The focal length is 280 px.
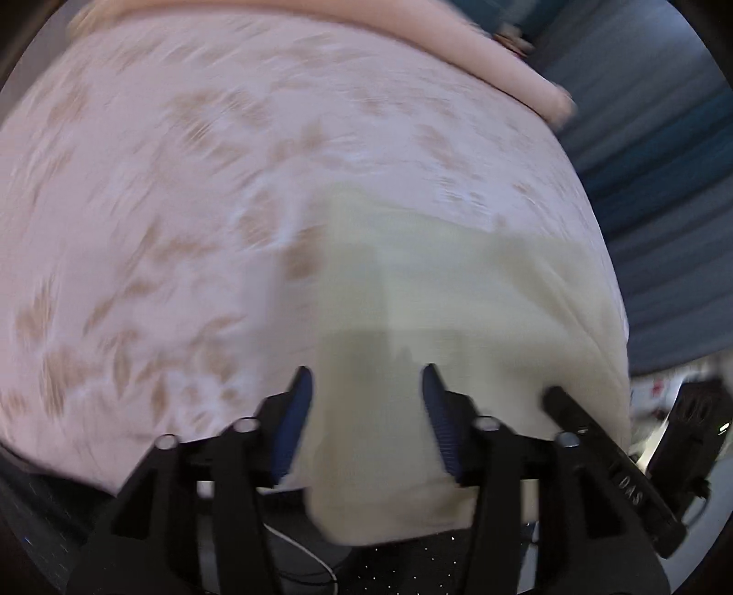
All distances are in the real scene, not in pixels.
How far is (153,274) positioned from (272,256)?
103mm

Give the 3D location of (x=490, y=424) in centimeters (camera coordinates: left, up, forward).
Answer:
(-3.8, -3.8, 7.4)

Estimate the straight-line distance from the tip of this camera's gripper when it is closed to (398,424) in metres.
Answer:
0.094

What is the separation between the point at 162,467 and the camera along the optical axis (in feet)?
0.169

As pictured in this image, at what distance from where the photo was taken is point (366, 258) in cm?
24.8

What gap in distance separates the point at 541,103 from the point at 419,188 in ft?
3.674

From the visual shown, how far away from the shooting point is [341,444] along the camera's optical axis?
7.11 inches

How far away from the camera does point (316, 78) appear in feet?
1.093

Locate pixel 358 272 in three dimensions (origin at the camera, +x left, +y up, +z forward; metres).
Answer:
(0.007, 0.022, 0.241)

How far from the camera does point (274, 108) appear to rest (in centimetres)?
28.2

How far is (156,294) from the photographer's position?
176mm

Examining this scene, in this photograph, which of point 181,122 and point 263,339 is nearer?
point 263,339

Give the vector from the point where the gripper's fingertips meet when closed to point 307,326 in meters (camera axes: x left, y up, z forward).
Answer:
(0.045, 0.013, 0.082)

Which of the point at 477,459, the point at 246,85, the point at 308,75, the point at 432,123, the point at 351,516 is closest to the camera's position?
the point at 477,459

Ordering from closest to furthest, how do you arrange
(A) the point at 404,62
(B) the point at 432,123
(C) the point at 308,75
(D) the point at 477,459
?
(D) the point at 477,459
(C) the point at 308,75
(B) the point at 432,123
(A) the point at 404,62

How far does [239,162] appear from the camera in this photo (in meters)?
0.241

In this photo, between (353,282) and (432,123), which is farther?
(432,123)

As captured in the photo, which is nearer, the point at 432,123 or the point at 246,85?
the point at 246,85

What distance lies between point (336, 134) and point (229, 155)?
0.136 metres

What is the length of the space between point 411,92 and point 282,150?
332 mm

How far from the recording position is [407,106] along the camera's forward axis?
0.400m

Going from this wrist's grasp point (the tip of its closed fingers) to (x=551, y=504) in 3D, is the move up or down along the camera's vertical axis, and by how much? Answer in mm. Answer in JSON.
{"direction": "down", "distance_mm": 18}

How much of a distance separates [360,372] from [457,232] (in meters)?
0.212

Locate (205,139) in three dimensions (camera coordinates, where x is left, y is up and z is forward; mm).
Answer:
(172, 170, 231)

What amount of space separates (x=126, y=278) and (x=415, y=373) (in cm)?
25.0

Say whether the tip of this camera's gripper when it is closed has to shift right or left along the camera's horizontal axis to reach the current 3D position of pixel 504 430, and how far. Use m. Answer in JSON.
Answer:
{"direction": "right", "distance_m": 0.041}

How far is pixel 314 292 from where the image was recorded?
0.224 metres
